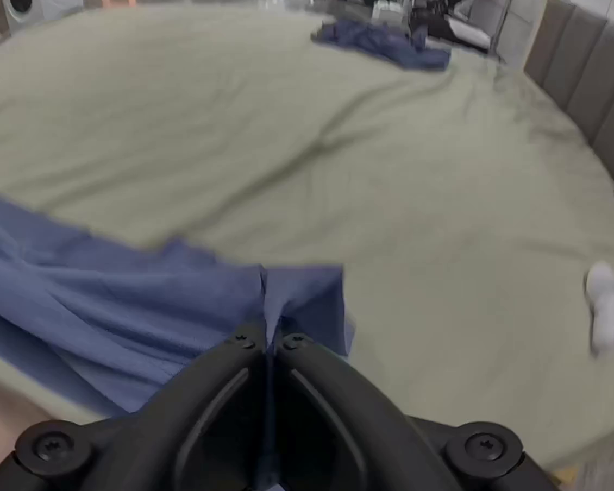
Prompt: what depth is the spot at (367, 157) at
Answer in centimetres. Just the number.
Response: 38.3

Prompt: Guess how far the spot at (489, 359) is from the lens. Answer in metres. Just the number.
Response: 0.246

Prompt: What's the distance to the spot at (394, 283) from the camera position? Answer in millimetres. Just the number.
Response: 280

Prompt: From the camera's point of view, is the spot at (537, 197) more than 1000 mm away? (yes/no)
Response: no

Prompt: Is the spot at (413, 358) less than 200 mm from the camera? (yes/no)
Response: no

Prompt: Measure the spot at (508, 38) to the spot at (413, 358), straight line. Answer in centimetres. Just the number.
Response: 357.4

